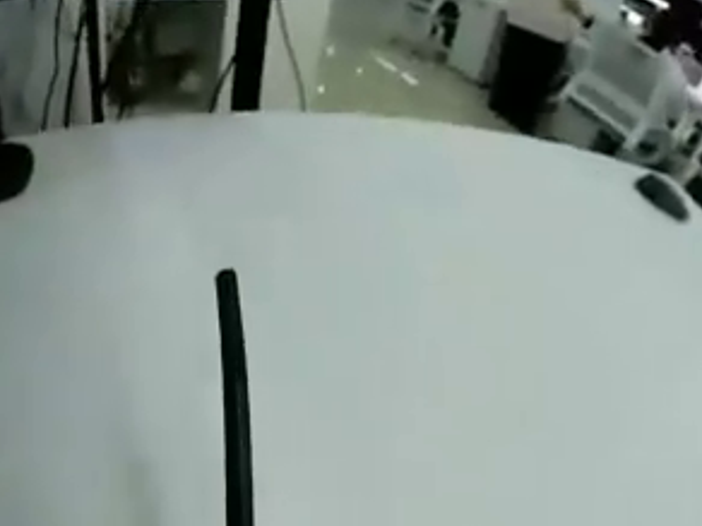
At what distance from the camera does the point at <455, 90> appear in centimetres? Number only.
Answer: 357.2
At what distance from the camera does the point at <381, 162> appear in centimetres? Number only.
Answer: 42.9
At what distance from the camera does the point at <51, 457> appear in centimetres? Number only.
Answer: 16.1
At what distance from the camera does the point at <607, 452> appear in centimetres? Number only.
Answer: 25.5
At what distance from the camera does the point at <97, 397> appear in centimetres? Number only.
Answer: 18.9
